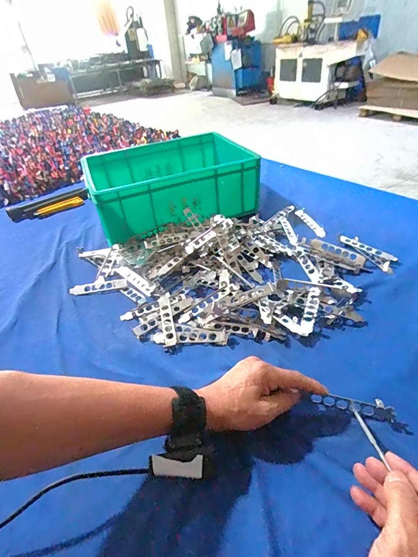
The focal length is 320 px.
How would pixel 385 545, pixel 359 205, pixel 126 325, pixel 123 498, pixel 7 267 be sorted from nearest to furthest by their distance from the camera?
pixel 385 545
pixel 123 498
pixel 126 325
pixel 7 267
pixel 359 205

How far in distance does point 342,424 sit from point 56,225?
876mm

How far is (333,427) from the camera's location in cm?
37.3

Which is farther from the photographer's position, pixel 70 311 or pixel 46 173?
pixel 46 173

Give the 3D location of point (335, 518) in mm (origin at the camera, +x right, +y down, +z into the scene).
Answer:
(121, 231, 302)

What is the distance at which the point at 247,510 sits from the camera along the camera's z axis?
31.5 cm

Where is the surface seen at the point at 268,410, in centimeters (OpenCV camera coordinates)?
(6.5, 14.7, 34.9)

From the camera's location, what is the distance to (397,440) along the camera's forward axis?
36.2 cm

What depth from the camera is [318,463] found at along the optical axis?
1.122 feet

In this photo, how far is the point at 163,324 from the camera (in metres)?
0.530

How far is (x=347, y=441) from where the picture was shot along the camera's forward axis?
0.361 meters

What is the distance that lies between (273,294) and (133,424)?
0.329 metres

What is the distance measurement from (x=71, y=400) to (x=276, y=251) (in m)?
0.514

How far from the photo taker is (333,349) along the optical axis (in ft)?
1.535

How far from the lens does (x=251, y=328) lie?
507 millimetres

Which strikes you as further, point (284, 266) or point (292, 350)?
point (284, 266)

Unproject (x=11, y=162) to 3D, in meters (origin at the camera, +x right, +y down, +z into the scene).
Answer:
(-0.846, -0.495, 1.361)

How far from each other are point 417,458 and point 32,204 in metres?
1.141

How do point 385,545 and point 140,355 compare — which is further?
point 140,355

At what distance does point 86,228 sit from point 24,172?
1.902 feet

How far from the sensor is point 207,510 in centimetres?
32.0

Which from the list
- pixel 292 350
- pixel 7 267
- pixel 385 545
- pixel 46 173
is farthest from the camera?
pixel 46 173

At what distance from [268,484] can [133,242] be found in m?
0.569
